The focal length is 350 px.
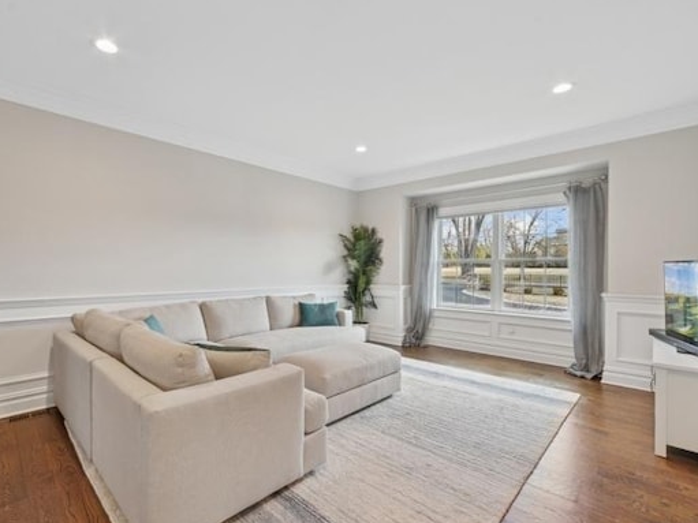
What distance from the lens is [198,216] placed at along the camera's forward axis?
12.8 feet

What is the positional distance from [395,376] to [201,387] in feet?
6.93

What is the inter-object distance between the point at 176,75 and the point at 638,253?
467 cm

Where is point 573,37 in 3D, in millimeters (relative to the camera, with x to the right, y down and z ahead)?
(1422, -1438, 2470)

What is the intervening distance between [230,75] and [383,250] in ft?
12.1

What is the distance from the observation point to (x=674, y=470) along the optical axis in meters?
2.35

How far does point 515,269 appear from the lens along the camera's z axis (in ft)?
17.1

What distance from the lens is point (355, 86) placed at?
3.00m

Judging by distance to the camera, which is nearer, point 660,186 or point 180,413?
point 180,413

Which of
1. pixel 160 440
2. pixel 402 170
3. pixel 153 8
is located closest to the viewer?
pixel 160 440

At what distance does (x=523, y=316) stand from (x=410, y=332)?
62.9 inches

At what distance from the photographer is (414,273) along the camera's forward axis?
5.79 metres

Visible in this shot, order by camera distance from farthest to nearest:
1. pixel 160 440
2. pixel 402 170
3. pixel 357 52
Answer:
pixel 402 170 > pixel 357 52 > pixel 160 440

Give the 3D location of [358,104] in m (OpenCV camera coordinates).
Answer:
(0.07, -1.45, 3.34)

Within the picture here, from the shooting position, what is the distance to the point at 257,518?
1626 mm

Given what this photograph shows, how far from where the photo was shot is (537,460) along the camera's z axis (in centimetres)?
234

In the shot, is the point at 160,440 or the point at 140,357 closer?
the point at 160,440

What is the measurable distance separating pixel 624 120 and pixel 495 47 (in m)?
2.24

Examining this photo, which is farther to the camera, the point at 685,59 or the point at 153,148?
the point at 153,148

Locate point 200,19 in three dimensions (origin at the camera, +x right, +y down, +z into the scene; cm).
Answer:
(-92, -148, 212)

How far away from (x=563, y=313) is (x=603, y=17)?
3.55 m

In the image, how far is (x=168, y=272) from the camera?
3.64 m

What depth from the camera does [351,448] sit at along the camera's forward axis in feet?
7.67
